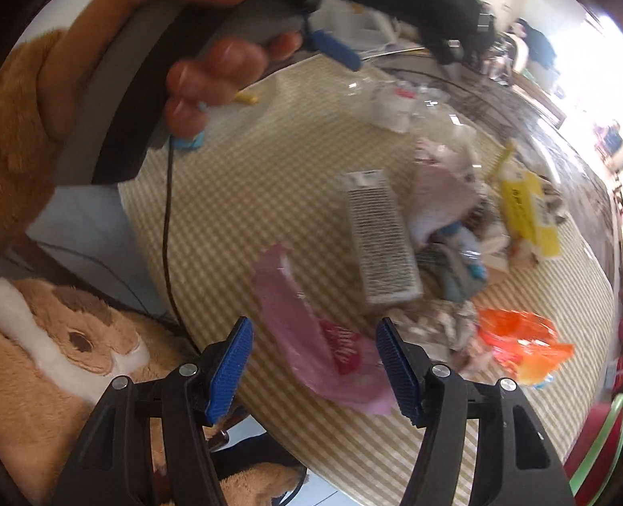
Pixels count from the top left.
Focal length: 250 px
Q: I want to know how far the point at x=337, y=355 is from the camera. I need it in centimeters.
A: 18.0cm
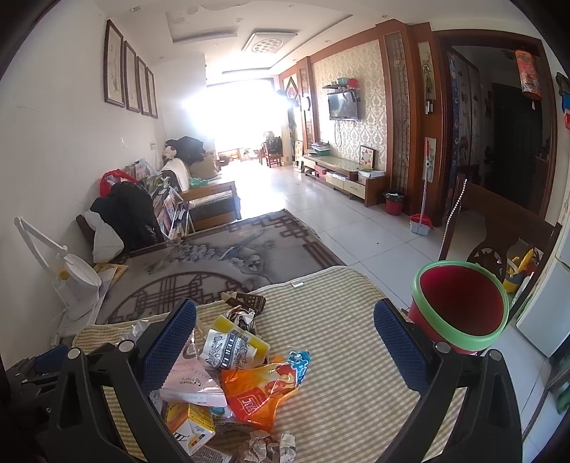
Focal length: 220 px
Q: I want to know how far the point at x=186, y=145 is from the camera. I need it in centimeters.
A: 299.6cm
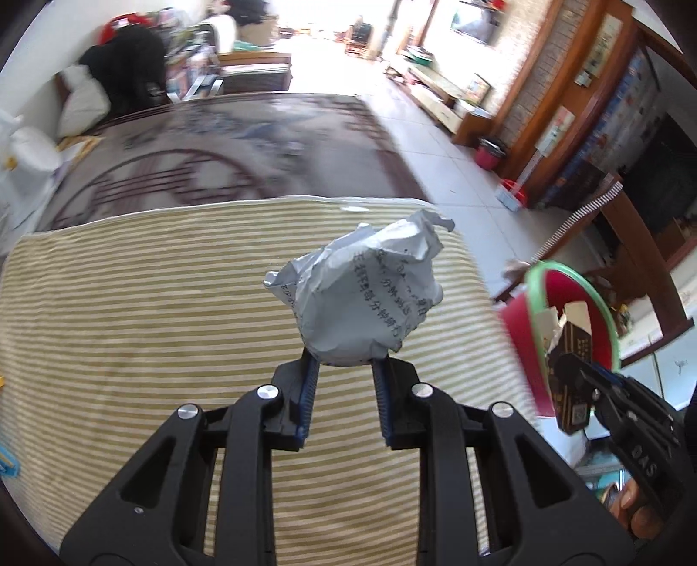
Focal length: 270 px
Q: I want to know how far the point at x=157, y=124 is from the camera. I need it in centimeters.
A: 39.2cm
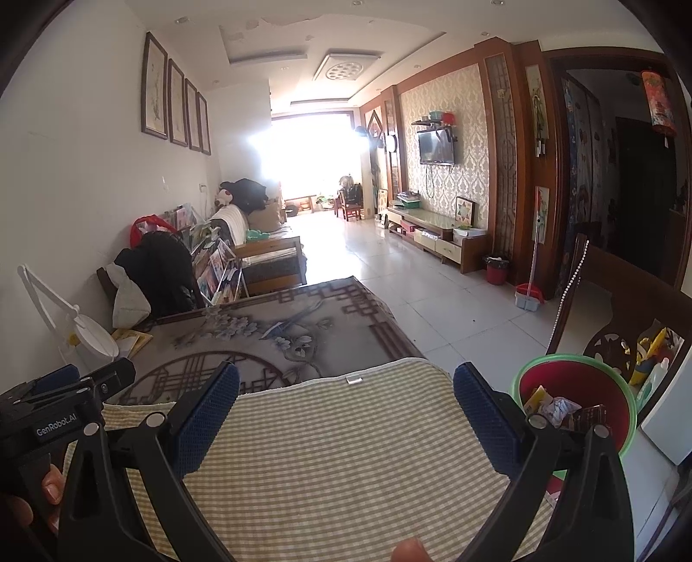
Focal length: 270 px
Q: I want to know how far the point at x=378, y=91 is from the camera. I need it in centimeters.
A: 356.6cm
